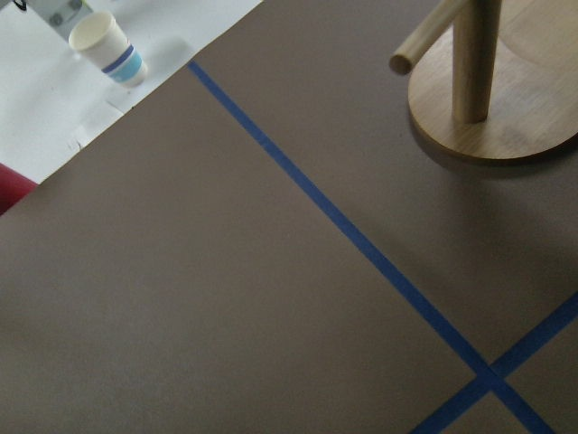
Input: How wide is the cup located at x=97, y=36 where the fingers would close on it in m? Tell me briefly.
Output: Maybe 0.057 m.
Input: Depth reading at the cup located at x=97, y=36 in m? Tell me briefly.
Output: Somewhere near 0.541 m.
